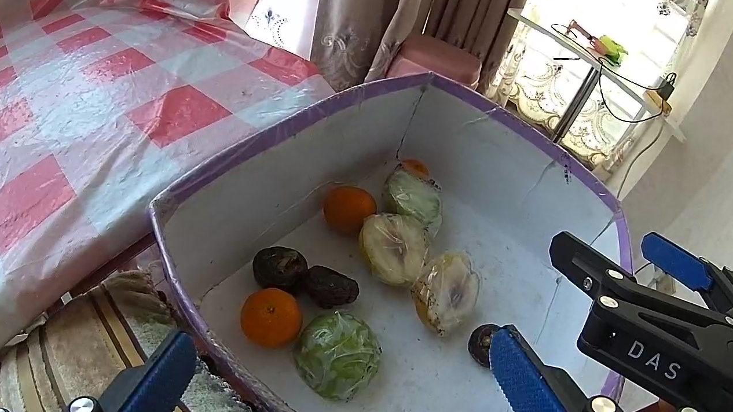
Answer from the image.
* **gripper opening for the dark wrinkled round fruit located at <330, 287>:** 3.8 cm
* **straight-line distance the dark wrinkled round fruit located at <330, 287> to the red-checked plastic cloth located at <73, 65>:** 30.5 cm
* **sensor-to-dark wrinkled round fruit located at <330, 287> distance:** 24.5 cm
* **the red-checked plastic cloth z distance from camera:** 22.9 cm
